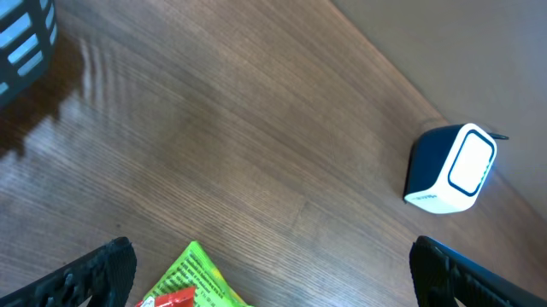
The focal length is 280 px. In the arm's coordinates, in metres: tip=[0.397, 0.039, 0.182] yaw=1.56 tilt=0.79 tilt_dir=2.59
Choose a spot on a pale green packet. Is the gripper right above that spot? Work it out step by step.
Pale green packet: at (192, 271)
Spot straight below the gripper: (179, 225)
Error right in the image ≈ 0.008 m
Error up in the image ≈ -0.036 m
Image right, in the arm's axes = (cos(yaw), sin(yaw)) = (cos(1.56), sin(1.56)) = (0.011, 1.000)
Image up, in the arm's axes = (-sin(yaw), cos(yaw)) = (-1.000, 0.011)
Move = error right × image right + error up × image up = 0.008 × (0.011, 1.000) + (-0.036) × (-1.000, 0.011) = (0.036, 0.008) m
New position = tip + move = (0.397, 0.039) + (0.036, 0.008) = (0.433, 0.047) m
Distance to move = √(0.036² + 0.008²) = 0.037 m
Lined up (within 0.02 m)? 0.037 ≥ 0.02, so no
